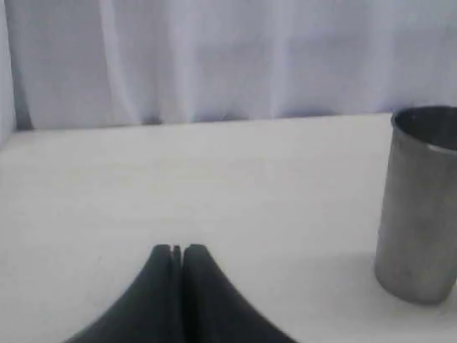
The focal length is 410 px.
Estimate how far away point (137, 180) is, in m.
0.533
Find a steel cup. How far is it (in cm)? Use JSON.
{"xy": [419, 211], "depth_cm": 30.8}
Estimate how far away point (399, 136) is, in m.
0.294
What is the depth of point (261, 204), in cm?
47.3
